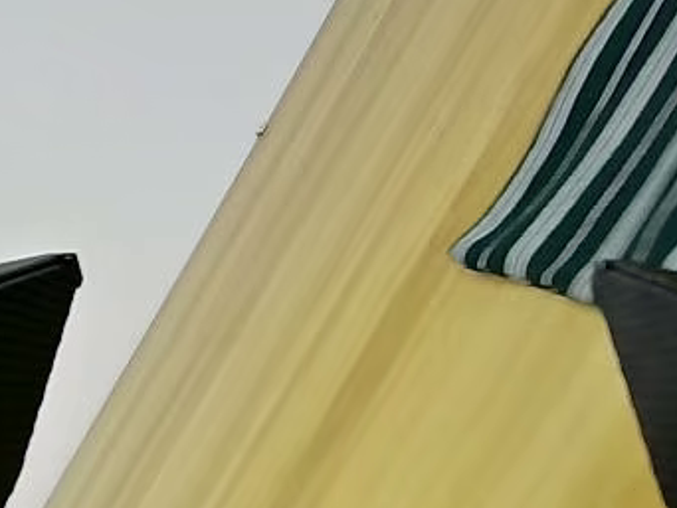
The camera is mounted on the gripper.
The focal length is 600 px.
**Who is nearer to the camera, point [232, 501] or point [16, 218]?**
point [232, 501]

**Give me the range from the camera to point [301, 125].**
24.0in

**Based on this photo, what's the distance between point [232, 501] and point [208, 22]?**
19.4in

**Find the distance between point [109, 467] and the camera.**
23.3in

**At what distance from the camera does point [208, 22] appear?**
25.0in

**Please tell me the depth of point [185, 56] as seen from the camera.**
25.2in

**Tell me the distance from the viewpoint to point [400, 121].**
16.1in

